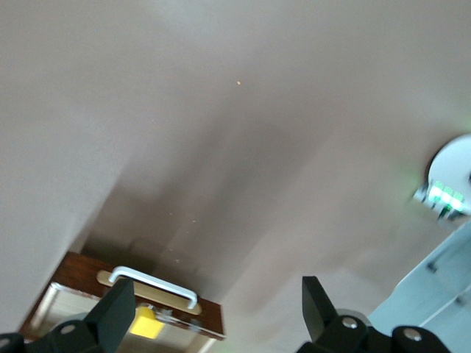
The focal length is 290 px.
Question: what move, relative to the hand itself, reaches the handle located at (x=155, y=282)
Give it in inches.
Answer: Left: 5.3 in, down: 6.8 in, forward: 13.4 in

